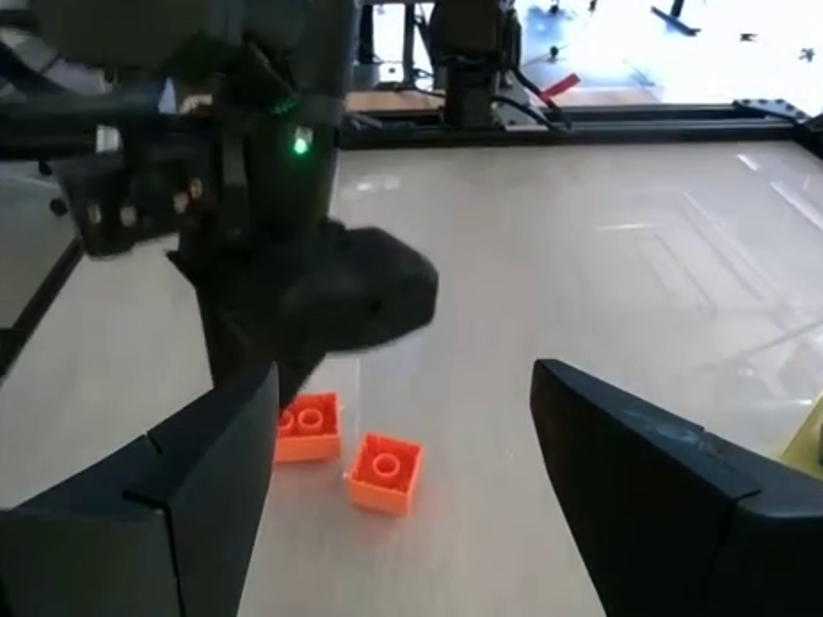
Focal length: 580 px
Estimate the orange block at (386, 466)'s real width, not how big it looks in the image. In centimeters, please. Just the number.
3.4
